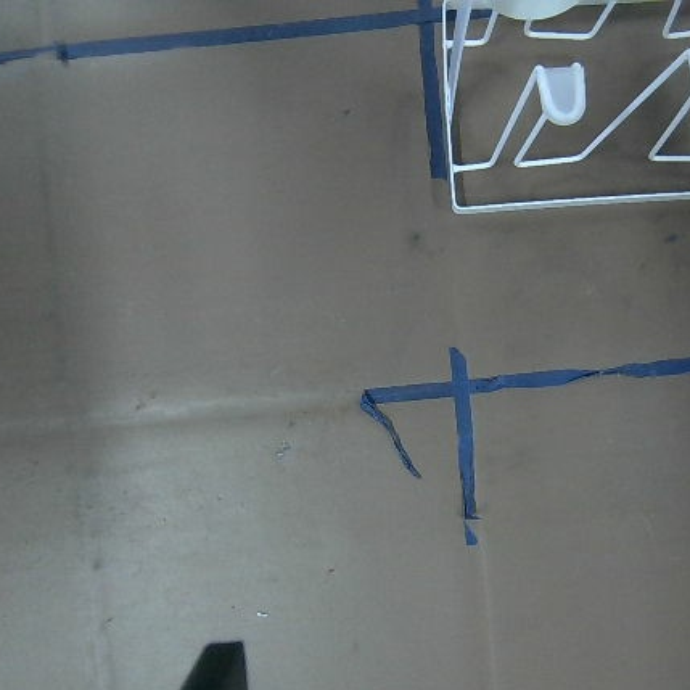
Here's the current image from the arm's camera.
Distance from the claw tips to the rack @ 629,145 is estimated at 40.5 cm.
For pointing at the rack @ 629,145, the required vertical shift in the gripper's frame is up.
